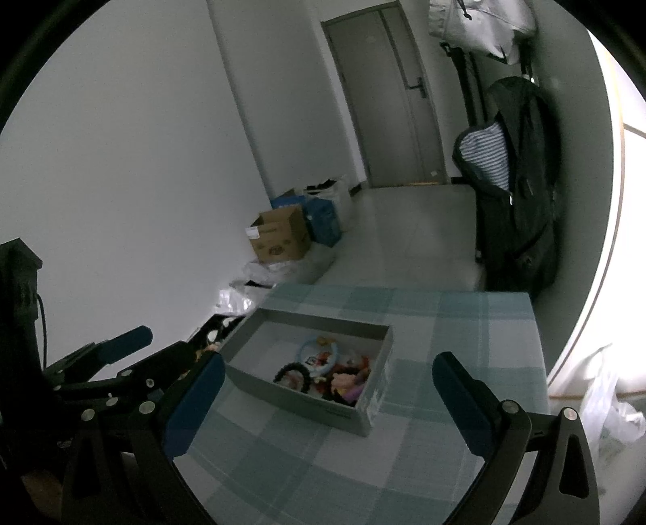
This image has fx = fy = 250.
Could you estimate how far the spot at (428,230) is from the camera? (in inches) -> 55.6in
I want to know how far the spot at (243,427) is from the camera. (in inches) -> 9.0in
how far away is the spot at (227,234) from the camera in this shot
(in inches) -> 44.9in
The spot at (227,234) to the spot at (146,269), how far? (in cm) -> 44.7cm
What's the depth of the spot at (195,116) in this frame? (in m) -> 0.863m
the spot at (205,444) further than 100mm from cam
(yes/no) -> yes
